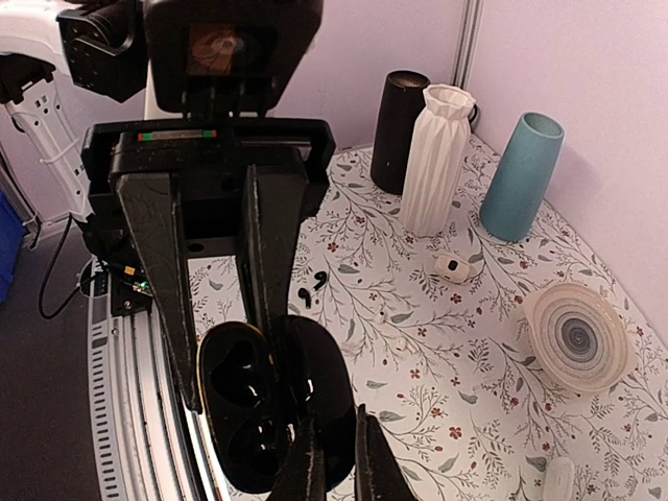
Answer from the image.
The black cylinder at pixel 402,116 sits 52.2 centimetres from the camera.
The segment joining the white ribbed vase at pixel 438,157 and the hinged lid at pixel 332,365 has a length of 42.3 centimetres.
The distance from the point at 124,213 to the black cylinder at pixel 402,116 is 49.4 centimetres.
